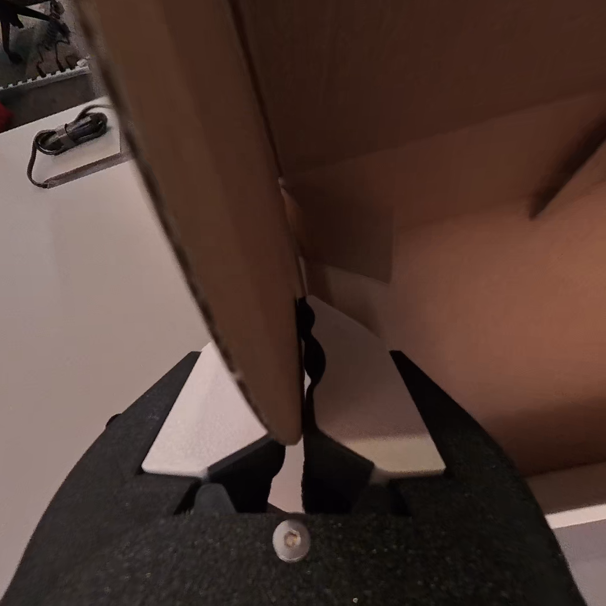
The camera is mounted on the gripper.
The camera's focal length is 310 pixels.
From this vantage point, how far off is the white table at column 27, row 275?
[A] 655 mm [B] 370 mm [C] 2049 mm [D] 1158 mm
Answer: [B] 370 mm
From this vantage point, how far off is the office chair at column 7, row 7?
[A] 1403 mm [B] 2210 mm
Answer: [B] 2210 mm
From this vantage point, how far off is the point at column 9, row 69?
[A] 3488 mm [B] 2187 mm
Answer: [B] 2187 mm
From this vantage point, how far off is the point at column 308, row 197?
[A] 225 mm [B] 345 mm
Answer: [A] 225 mm
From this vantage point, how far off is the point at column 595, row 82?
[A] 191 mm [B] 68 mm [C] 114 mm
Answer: [A] 191 mm
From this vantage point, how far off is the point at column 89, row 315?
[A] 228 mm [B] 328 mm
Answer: [B] 328 mm
